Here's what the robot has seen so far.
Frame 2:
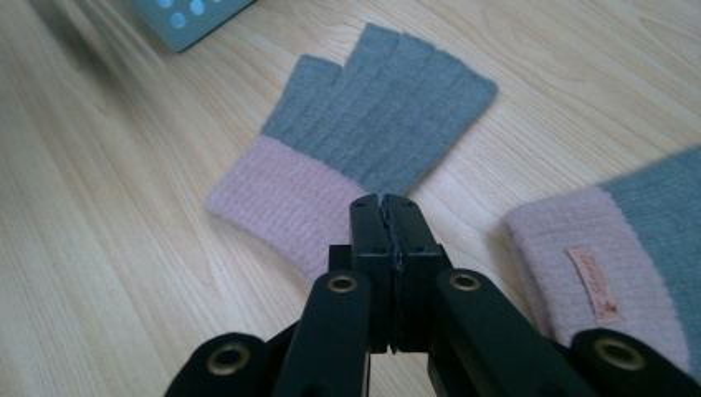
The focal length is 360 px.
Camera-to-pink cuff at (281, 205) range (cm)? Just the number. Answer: 18.6
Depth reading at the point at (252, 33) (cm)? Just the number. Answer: 24.2
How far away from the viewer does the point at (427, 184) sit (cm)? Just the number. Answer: 19.4
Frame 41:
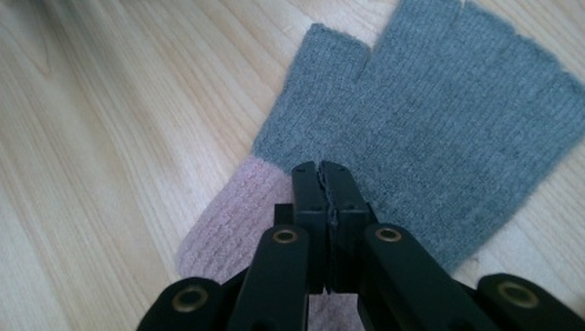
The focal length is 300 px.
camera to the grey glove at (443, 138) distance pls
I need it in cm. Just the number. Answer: 11.1
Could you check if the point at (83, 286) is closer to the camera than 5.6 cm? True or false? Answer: False
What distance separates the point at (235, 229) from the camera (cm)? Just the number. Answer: 12.4
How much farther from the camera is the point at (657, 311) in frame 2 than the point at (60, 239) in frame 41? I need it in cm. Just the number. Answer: 2.2
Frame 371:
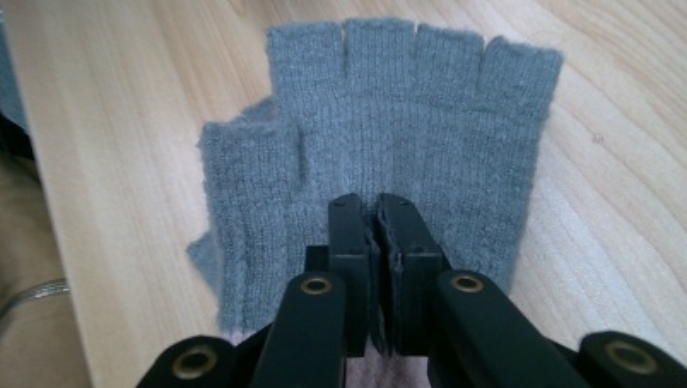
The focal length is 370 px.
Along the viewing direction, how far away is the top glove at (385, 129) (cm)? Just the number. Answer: 10.1
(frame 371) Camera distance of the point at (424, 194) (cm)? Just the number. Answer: 10.2
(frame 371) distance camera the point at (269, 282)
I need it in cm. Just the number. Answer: 9.7
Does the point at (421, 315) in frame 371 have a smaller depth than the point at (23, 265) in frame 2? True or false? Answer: True
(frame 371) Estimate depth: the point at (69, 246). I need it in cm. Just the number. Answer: 16.6
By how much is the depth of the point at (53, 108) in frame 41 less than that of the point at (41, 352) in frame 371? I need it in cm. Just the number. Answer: 2.2
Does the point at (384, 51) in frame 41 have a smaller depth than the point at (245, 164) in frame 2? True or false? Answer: True
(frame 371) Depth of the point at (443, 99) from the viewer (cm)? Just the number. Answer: 10.2
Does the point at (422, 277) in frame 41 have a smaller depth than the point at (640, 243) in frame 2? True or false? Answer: True
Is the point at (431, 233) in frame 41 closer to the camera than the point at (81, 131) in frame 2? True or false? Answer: True
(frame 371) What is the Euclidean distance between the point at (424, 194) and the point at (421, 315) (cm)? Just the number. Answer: 3.8
